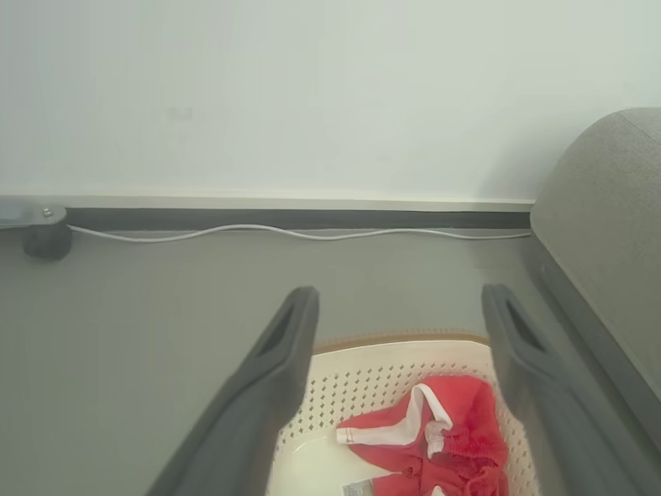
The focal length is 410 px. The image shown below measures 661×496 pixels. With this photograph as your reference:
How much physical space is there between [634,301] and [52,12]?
801 millimetres

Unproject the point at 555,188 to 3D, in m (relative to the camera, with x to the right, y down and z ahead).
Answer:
(0.365, -0.099, 0.615)

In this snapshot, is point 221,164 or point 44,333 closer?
point 44,333

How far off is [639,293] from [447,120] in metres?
0.410

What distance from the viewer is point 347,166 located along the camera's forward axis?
0.733 metres

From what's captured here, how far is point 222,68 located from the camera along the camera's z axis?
60.8 cm

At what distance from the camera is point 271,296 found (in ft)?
2.201

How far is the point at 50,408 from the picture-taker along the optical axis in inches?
20.49

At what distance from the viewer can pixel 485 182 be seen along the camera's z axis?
0.789 m

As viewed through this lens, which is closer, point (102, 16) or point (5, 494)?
point (5, 494)

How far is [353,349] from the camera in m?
0.422

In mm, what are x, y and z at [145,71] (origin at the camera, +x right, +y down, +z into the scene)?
(-242, -235, 603)

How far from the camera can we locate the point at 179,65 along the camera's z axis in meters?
0.601

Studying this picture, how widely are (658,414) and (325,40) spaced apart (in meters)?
0.662

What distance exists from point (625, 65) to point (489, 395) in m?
0.624

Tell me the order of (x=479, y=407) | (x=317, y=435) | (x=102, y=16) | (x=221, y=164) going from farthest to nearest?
(x=221, y=164) → (x=102, y=16) → (x=317, y=435) → (x=479, y=407)

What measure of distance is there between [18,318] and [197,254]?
0.249 metres

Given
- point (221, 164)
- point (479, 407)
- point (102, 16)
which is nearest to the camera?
point (479, 407)

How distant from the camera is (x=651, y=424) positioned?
451 millimetres

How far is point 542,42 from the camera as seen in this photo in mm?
604

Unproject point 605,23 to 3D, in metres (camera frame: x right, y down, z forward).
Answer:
(0.434, -0.362, 0.585)

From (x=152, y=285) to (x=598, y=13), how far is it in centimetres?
80.7

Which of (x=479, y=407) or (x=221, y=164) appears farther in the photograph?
(x=221, y=164)
